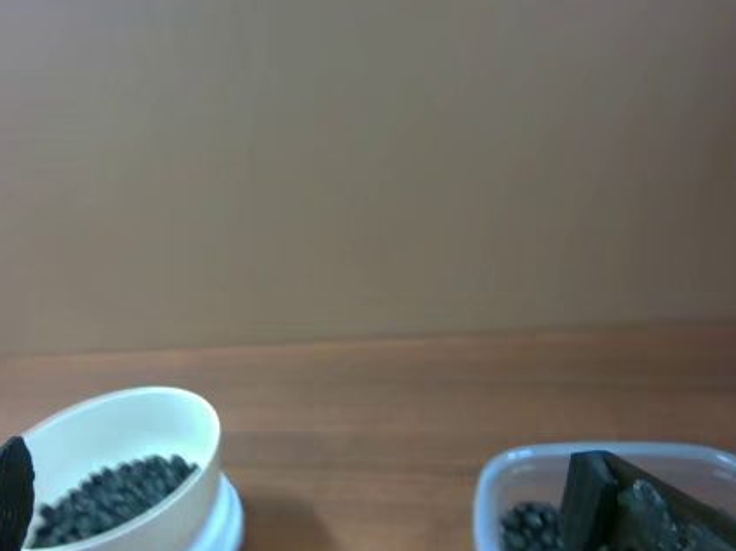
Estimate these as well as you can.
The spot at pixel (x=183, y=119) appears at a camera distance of 61.5 centimeters.
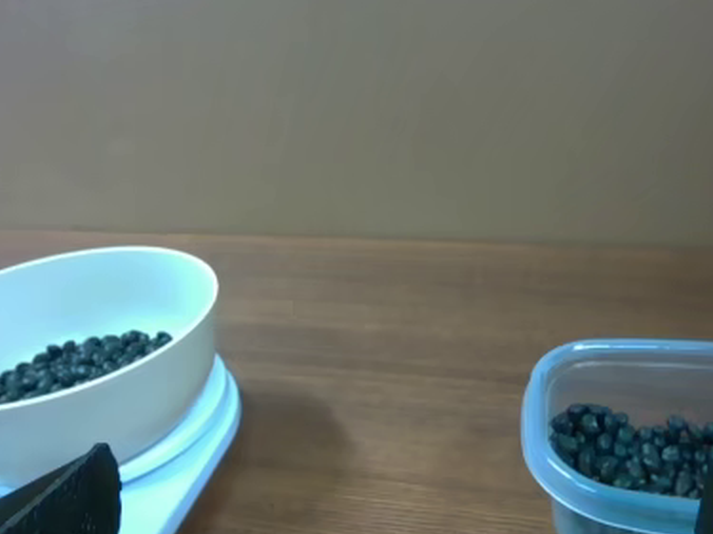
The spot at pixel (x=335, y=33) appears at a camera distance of 57.2 centimeters.
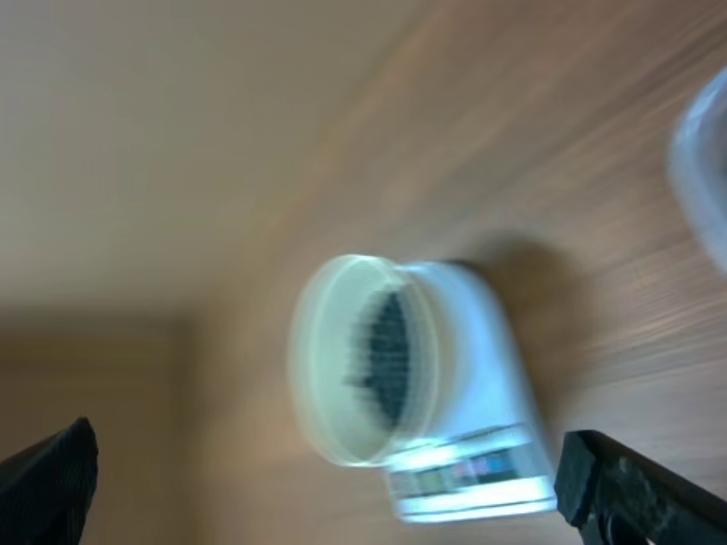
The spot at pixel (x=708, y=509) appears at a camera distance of 6.7 centimeters.
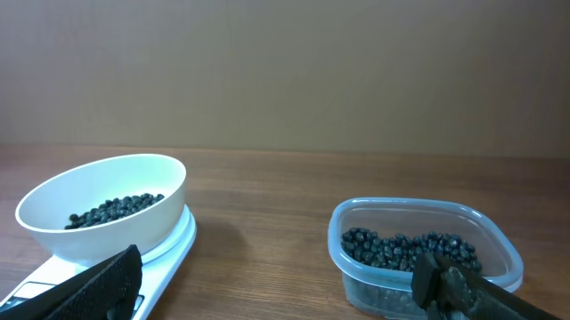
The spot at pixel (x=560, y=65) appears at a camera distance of 49.0 centimeters.
